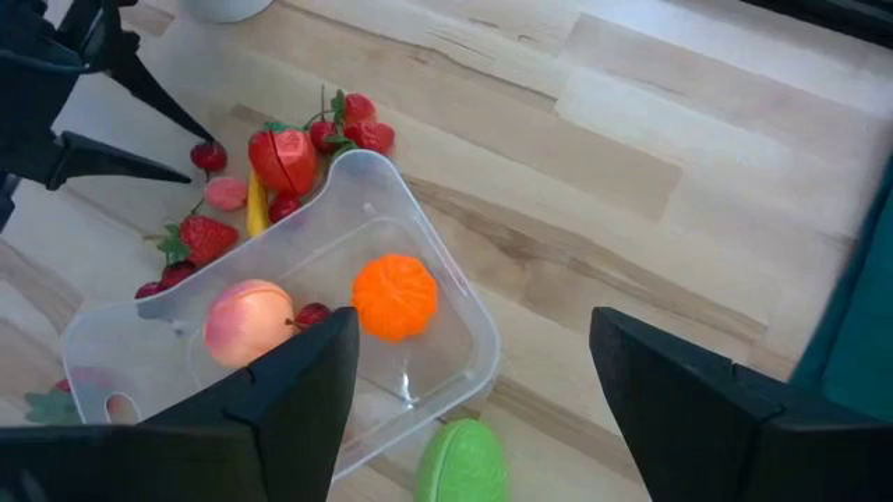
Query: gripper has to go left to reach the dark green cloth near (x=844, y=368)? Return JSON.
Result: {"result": false}
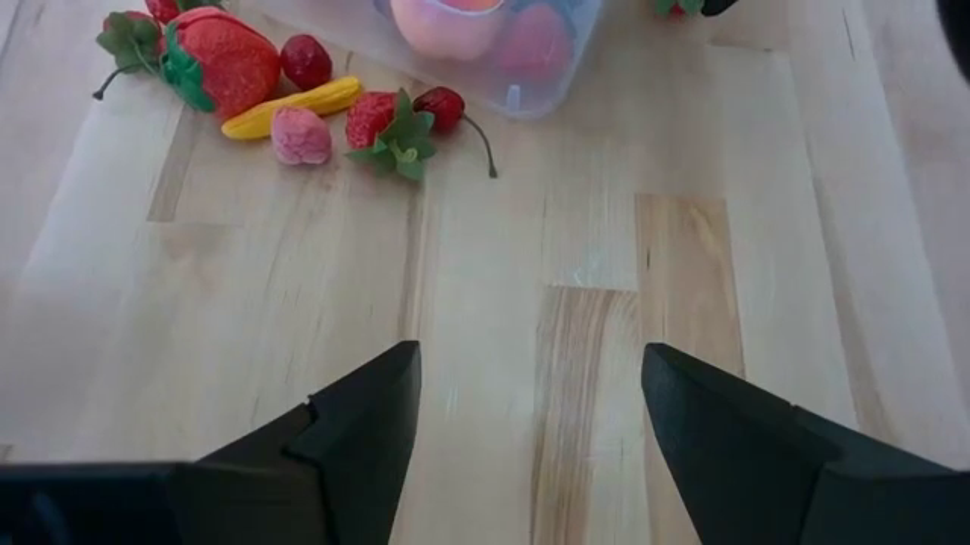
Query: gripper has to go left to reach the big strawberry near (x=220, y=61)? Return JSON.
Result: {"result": true}
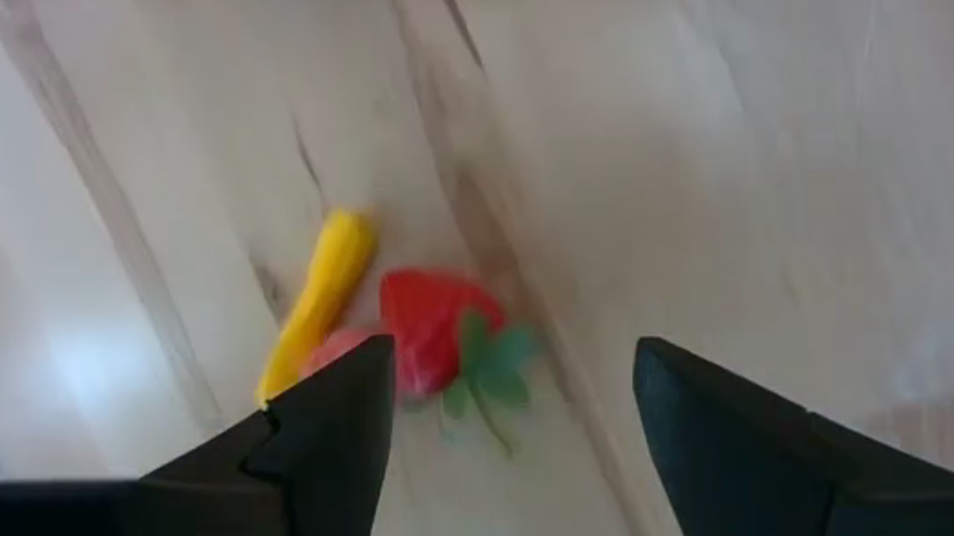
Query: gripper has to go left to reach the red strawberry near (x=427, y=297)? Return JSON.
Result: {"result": true}
